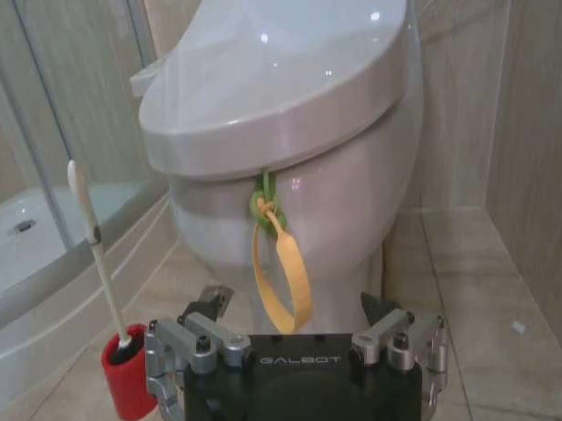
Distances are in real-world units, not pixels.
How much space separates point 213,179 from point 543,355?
0.670 metres

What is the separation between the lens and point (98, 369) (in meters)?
0.698

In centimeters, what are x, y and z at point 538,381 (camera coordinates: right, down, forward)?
(46.2, 23.0, 51.7)

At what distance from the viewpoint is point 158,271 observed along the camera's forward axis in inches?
38.36

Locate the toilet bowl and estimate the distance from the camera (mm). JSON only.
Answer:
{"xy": [332, 217], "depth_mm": 275}

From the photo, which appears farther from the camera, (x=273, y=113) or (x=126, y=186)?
(x=126, y=186)

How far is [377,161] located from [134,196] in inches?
38.62

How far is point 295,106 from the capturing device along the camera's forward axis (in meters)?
0.239

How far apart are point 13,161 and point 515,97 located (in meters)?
1.928

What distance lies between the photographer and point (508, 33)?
28.94 inches

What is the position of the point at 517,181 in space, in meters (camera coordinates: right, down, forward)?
(0.567, -0.051, 0.694)

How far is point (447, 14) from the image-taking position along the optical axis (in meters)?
0.768

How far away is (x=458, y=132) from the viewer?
32.88 inches

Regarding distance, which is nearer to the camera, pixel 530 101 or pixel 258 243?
pixel 258 243

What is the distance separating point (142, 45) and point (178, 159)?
94.4 centimetres

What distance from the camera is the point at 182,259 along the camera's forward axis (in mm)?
1006

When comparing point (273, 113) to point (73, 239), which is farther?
point (73, 239)

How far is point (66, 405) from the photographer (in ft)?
2.084
